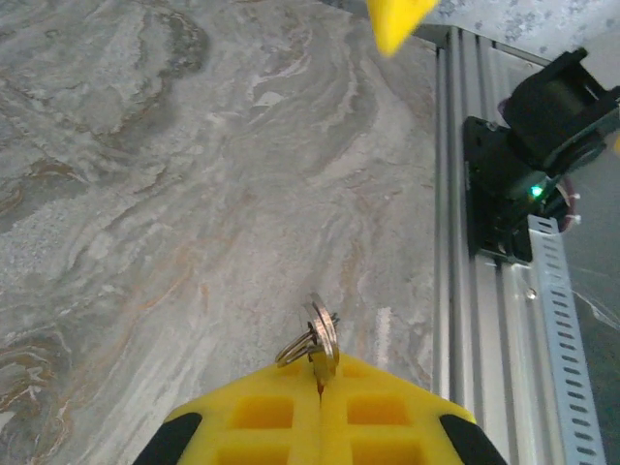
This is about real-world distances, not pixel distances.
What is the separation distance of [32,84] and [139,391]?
308 millimetres

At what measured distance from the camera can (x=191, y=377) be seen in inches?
10.65

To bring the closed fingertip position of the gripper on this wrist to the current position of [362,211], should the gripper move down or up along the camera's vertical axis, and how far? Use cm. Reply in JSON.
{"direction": "up", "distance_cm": 5.6}

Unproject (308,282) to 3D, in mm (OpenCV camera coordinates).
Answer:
(-5, 42, 328)

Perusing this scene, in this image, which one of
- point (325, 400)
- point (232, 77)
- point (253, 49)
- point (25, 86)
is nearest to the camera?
point (325, 400)

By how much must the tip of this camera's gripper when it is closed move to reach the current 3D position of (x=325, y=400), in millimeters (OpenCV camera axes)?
(1, -5, -25)

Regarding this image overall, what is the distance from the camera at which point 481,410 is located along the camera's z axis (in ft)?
1.017

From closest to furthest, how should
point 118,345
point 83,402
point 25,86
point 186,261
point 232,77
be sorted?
point 83,402 → point 118,345 → point 186,261 → point 25,86 → point 232,77

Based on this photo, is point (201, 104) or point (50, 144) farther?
point (201, 104)

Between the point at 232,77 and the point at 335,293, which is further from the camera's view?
the point at 232,77

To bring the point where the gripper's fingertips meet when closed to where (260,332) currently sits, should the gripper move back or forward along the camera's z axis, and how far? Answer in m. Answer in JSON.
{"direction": "forward", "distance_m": 0.205}

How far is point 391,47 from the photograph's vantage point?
0.090 meters

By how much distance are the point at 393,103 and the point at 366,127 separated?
6.4cm

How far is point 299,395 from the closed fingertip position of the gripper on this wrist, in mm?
24

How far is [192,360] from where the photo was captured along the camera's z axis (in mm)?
276

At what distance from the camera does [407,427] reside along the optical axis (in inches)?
2.38

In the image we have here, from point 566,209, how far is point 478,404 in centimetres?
27.4

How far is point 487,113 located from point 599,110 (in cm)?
22.3

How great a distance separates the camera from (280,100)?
42.8cm

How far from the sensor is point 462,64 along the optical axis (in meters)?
0.557

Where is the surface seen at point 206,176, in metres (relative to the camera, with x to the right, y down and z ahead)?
(-0.101, -0.053, 0.355)

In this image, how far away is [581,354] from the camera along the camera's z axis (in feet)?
1.178

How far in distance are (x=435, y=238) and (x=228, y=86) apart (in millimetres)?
277

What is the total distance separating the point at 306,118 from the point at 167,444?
0.400 meters

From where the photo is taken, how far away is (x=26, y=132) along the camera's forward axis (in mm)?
332

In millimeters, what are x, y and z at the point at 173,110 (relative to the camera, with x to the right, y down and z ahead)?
(-143, -124, 384)

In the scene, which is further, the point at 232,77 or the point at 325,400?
the point at 232,77
